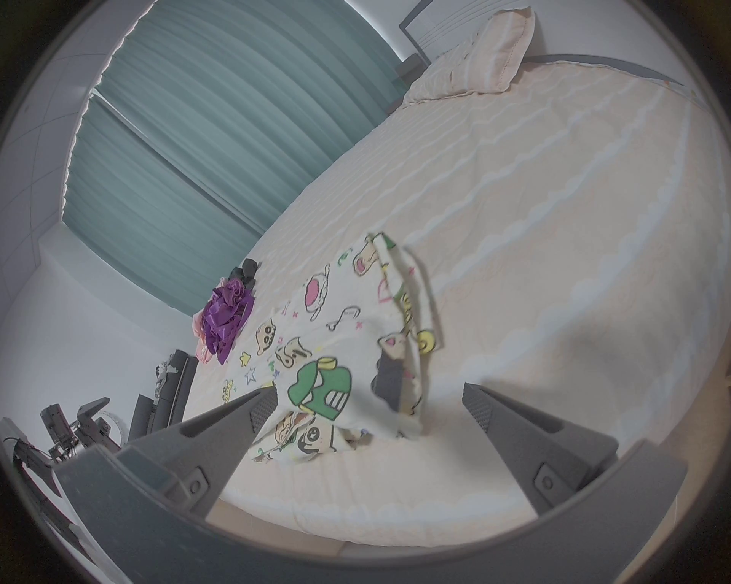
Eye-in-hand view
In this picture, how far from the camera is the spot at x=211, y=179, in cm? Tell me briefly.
Looks like 115.4 centimeters.

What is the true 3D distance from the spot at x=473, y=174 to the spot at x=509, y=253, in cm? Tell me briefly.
roughly 13.5 centimeters

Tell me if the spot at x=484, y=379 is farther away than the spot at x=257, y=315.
no

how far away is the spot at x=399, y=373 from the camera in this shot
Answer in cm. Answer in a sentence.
I'd say 11.2 centimeters.

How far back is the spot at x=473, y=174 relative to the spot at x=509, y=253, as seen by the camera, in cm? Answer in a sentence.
My estimate is 7.0 centimeters.

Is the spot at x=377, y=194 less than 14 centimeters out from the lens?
no

